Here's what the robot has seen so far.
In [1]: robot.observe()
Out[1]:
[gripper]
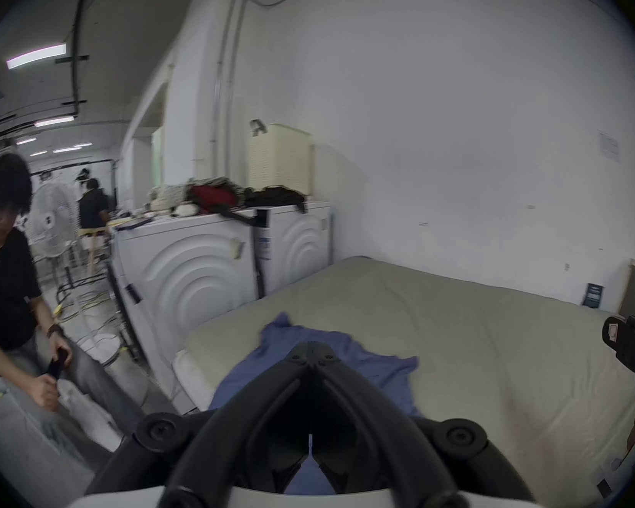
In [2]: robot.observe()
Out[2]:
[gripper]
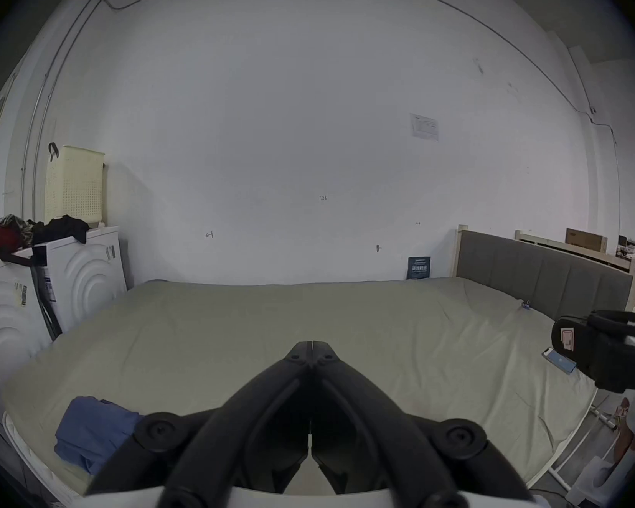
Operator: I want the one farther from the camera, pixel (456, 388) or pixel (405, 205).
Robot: pixel (405, 205)
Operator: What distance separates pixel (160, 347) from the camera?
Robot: approx. 1.7 ft
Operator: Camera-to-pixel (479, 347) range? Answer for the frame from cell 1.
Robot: approx. 1.7 ft
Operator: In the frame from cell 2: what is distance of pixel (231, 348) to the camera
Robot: approx. 1.8 ft
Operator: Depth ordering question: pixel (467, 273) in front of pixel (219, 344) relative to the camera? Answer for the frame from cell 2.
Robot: no
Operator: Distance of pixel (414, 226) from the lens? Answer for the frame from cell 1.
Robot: approx. 4.0 ft
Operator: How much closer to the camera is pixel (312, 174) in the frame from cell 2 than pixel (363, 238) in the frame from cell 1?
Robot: 1.0 ft
